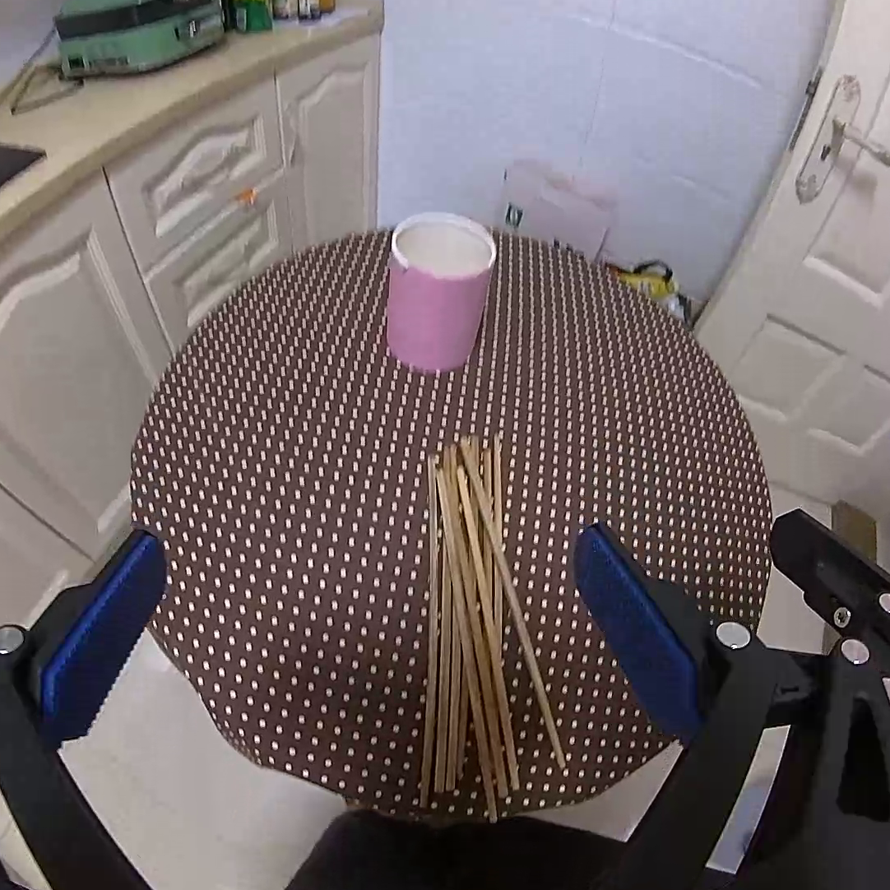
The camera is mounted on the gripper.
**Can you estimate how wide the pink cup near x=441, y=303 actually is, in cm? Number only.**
7.6

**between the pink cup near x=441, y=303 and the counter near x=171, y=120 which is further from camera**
counter

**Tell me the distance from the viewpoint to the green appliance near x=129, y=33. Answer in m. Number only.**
0.633

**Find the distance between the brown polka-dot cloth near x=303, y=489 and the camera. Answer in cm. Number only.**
36.4

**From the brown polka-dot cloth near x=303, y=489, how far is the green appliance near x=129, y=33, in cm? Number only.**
82.0

